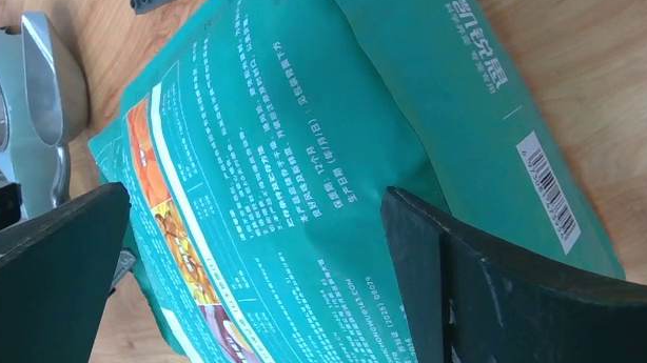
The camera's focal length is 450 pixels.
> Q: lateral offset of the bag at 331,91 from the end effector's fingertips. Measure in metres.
right by 0.025 m
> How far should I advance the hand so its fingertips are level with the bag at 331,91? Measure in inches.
1.2 in
